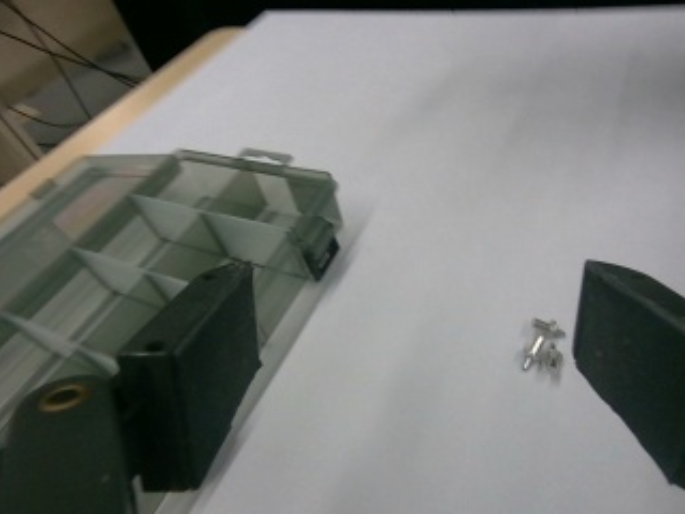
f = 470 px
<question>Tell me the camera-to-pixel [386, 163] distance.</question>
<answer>0.346 metres</answer>
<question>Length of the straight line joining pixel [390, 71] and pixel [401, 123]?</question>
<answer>0.091 metres</answer>
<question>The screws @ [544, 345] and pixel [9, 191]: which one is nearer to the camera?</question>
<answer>the screws @ [544, 345]</answer>
